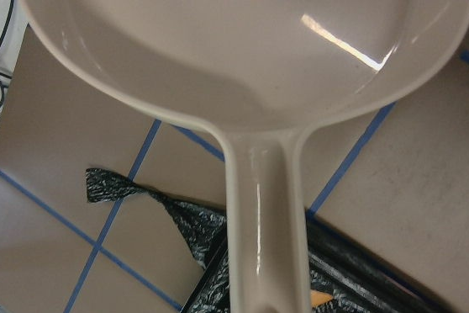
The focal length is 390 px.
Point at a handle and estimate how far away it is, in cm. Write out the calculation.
Position in the image: (269, 275)
Edges: (229, 271), (308, 266)
Apparent span = sqrt((308 - 229)^2 + (271 - 266)^2) = 79 px
Real span ≈ 3.0 cm
Distance = focal length * real span / apparent span = 390 * 3.0 / 79 = 14.8 cm
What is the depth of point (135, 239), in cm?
58.5
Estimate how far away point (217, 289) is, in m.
0.453
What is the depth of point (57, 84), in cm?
55.7
